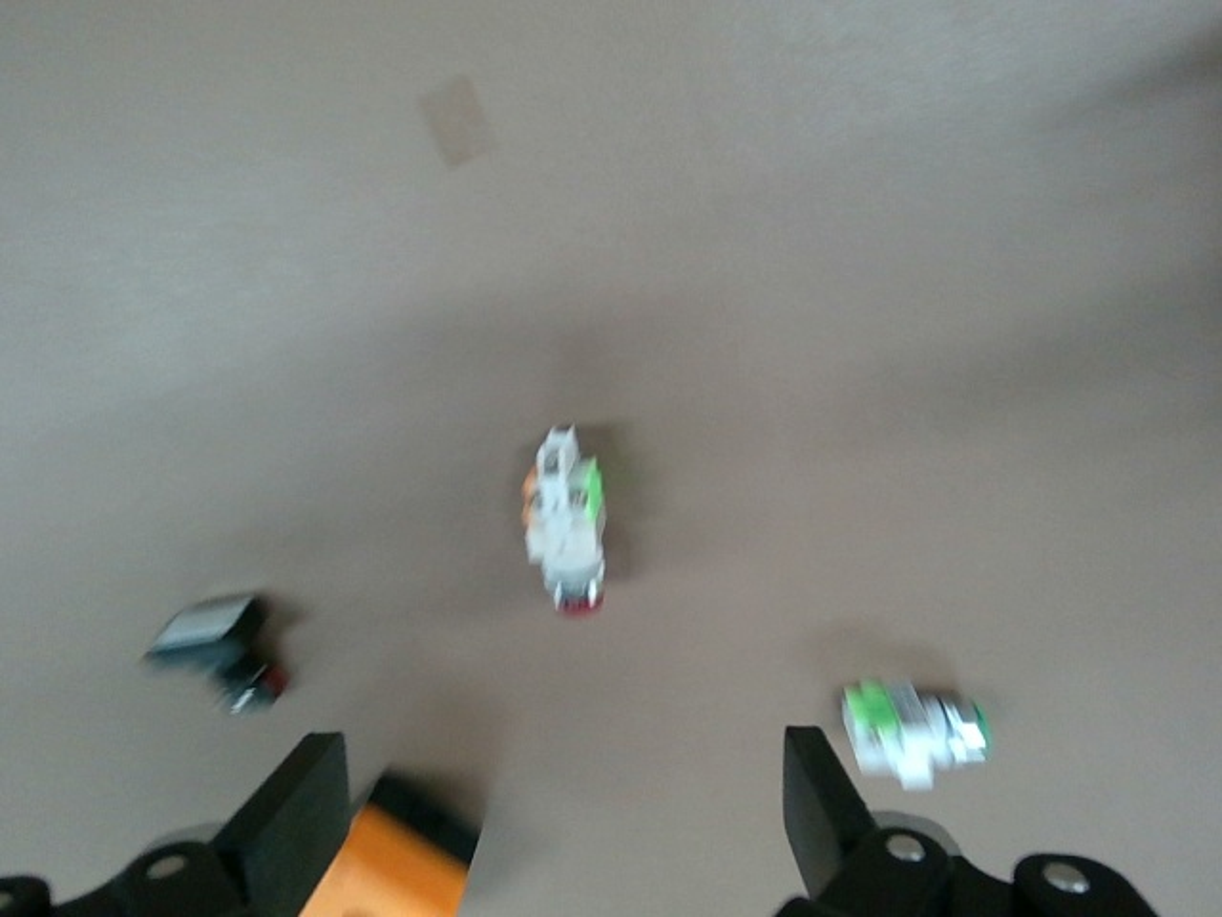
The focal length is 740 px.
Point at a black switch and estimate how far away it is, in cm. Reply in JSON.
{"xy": [214, 639], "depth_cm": 36.1}
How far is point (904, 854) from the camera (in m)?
0.10
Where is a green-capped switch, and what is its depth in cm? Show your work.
Pixel: (917, 730)
Opposite edges: (848, 735), (988, 735)
Size in pixels = 988 - 848 = 140 px
True size ≈ 6.7 cm
Depth = focal length × true size / size in pixels = 740 × 6.7 / 140 = 35.4 cm
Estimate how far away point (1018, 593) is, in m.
0.35
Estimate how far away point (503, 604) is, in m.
0.38
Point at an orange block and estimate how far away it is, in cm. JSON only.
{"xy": [390, 860], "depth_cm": 38.2}
